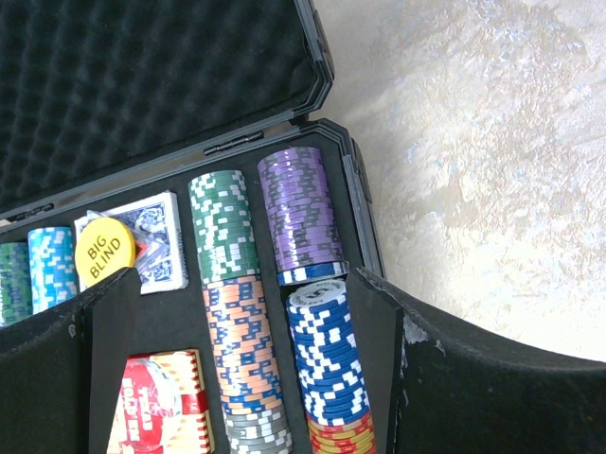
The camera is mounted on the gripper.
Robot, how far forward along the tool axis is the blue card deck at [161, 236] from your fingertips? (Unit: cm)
The blue card deck at [161, 236] is 9.1 centimetres ahead.
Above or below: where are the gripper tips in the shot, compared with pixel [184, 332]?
In the shot, the gripper tips are above pixel [184, 332].
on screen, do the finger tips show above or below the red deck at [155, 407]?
In the 2D image, the finger tips are above the red deck at [155, 407].
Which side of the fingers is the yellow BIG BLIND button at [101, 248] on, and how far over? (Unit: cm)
Just about 9.7 centimetres left.
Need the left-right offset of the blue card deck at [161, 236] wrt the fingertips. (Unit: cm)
5.6 centimetres left, approximately.
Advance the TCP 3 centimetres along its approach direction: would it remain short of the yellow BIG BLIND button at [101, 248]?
yes
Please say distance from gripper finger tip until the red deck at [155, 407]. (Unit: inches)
My estimate: 6.4 inches.
